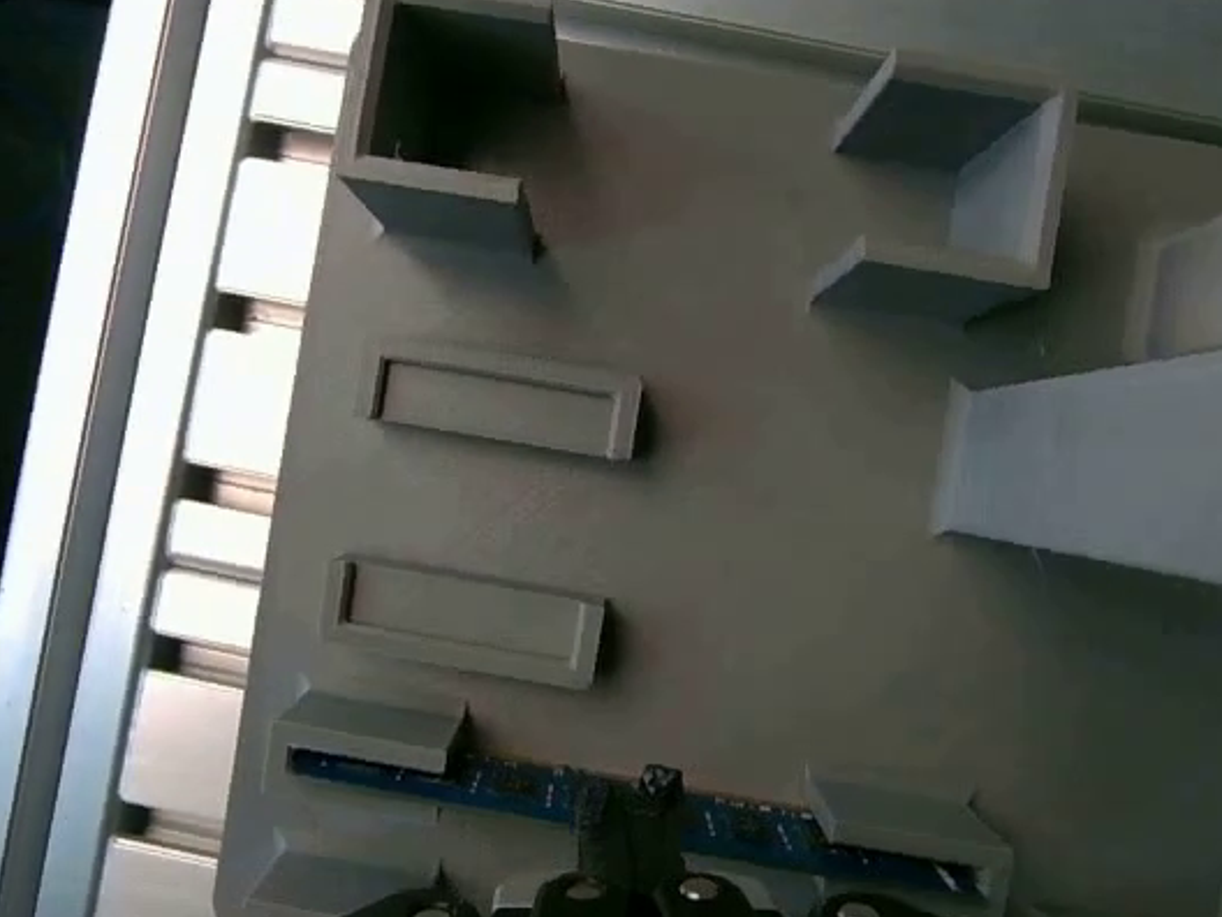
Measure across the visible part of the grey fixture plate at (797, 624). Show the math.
Real size ≈ 15.7 cm
Edges: (739, 792), (799, 68)
Apparent size = sqrt((799 - 739)^2 + (792 - 68)^2) = 726 px
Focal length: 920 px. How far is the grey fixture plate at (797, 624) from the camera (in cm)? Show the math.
Depth = focal length * real size / apparent size = 920 * 15.7 / 726 = 19.9 cm
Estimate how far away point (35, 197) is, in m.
1.07
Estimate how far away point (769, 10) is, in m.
0.20
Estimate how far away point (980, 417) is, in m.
0.19
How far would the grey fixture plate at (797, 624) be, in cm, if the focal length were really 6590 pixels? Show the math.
Depth = focal length * real size / apparent size = 6590 * 15.7 / 726 = 142.5 cm
